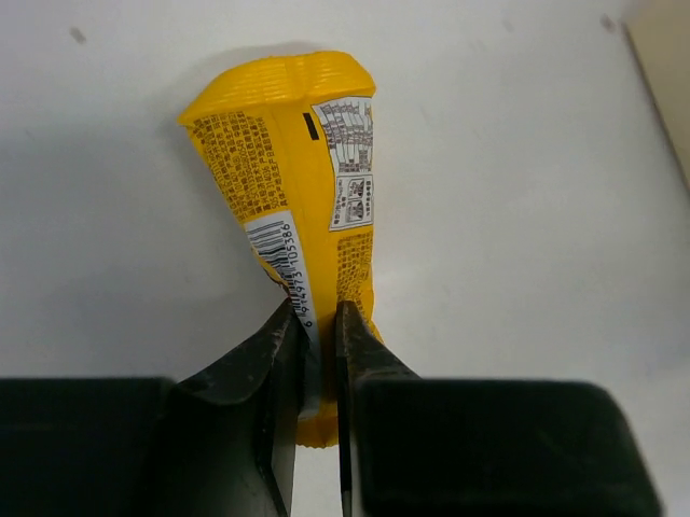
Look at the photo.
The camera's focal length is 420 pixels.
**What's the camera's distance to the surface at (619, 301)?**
8.8 in

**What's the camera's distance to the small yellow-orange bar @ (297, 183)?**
4.8 in

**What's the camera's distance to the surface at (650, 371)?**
9.6 in

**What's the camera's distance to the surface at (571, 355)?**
8.7 in

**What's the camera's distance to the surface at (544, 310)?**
8.1 in

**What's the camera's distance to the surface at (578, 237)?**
8.0 in

